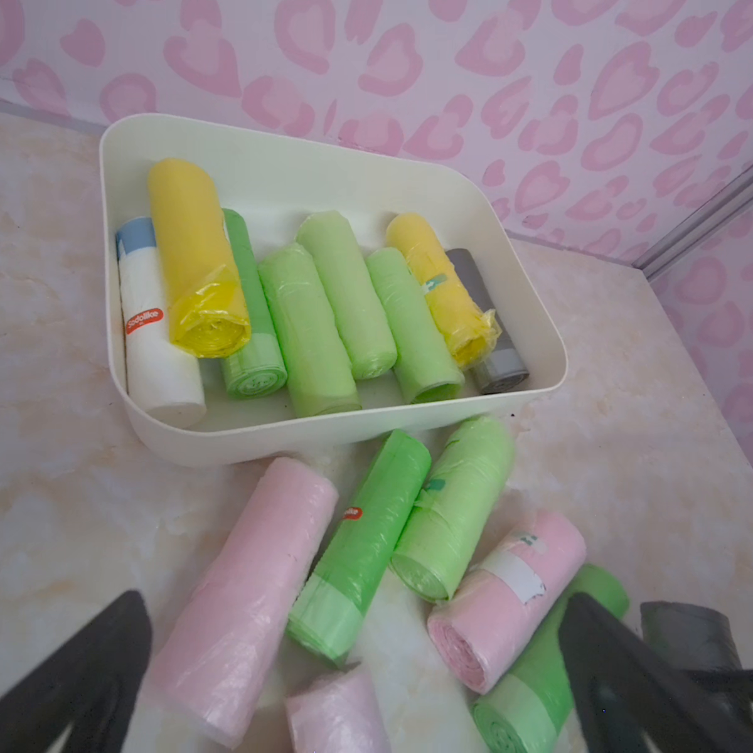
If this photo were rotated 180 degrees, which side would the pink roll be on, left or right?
Right
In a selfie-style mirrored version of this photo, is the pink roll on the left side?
No
